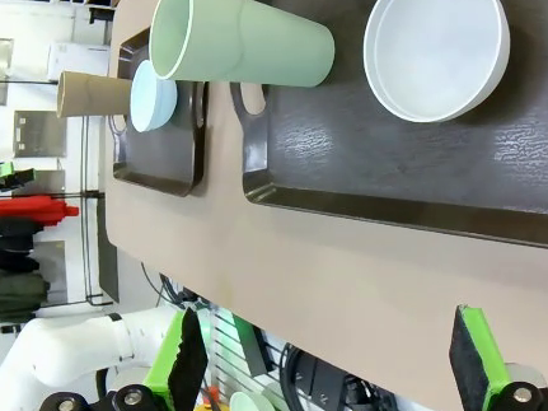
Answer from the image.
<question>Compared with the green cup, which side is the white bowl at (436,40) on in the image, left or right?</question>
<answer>right</answer>
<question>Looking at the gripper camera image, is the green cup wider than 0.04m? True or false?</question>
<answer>True.</answer>
